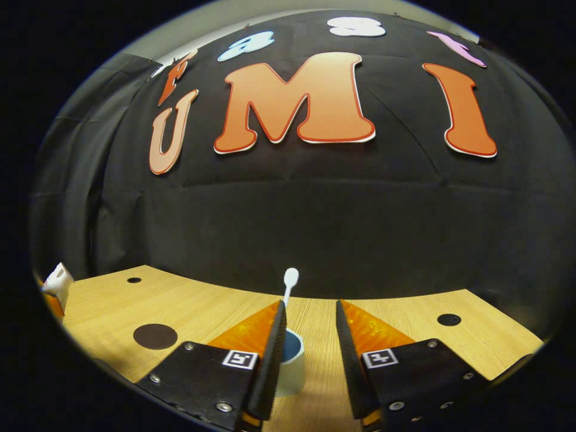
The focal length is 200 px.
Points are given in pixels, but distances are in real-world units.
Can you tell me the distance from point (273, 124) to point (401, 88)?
0.30 m

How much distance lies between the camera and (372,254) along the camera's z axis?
349mm

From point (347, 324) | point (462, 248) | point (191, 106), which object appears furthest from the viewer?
point (191, 106)

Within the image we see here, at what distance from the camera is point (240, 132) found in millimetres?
400

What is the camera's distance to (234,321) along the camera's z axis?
0.30 metres

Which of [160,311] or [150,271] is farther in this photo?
[150,271]

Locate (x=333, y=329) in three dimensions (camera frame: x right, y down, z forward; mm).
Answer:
(74, 225, 272)

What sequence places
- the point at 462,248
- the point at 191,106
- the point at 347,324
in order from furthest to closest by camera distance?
the point at 191,106, the point at 462,248, the point at 347,324

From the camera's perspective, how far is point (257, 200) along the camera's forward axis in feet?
1.35

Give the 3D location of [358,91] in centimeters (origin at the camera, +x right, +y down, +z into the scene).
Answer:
(13.8, -29.9, 30.0)

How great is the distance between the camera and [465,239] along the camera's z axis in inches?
10.80

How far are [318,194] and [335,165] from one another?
73 millimetres

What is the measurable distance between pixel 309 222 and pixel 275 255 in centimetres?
11.6

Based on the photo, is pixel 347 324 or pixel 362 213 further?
pixel 362 213

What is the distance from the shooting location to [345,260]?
36.9 centimetres

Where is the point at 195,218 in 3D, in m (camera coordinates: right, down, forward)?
(-0.251, 0.007, 0.479)

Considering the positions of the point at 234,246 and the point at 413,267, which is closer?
the point at 413,267

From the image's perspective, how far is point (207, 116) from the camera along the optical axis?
1.408 ft

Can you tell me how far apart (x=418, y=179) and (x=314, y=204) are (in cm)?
21.6

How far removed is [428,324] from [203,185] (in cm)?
61.0

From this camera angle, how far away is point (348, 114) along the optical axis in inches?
12.49

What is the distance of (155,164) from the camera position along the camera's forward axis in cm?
52.7

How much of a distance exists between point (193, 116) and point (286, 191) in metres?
0.40
